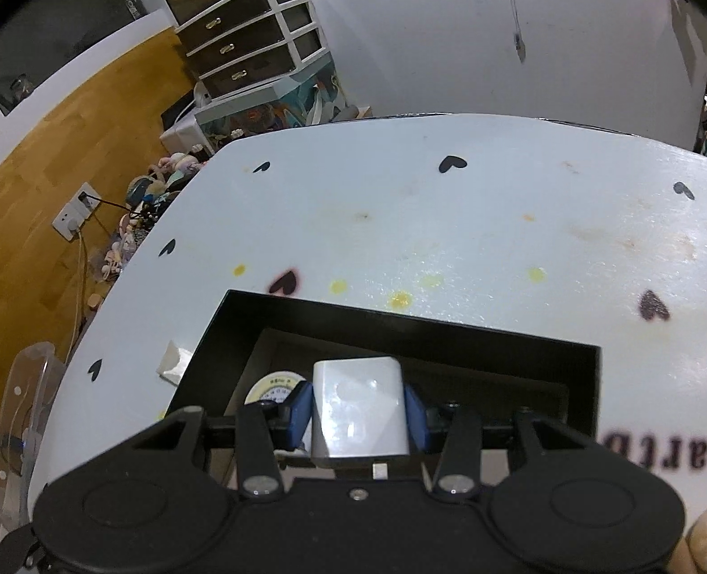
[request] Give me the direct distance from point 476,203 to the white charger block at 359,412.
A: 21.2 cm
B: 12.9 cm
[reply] A
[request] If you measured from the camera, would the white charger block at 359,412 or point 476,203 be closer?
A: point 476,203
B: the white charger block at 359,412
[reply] B
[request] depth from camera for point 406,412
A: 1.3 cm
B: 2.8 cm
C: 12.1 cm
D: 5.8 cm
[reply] C
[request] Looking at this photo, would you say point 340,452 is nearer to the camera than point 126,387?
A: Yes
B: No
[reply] A
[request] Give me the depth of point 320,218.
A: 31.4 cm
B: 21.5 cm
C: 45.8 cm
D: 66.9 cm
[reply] A
